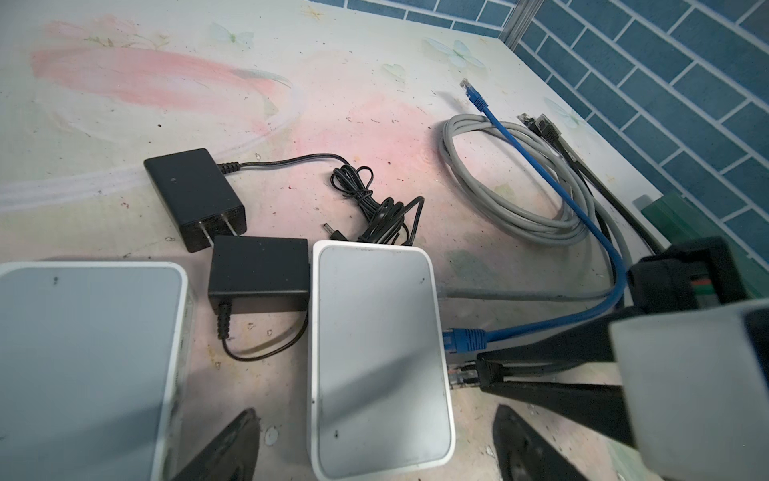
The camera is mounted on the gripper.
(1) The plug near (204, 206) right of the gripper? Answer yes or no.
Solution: no
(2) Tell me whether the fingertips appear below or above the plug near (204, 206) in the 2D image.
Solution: below
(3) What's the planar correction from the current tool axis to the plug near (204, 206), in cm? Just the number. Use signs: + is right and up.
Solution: (-9.4, 4.6)
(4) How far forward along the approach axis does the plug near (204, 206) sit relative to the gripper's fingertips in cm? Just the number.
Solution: 8.9
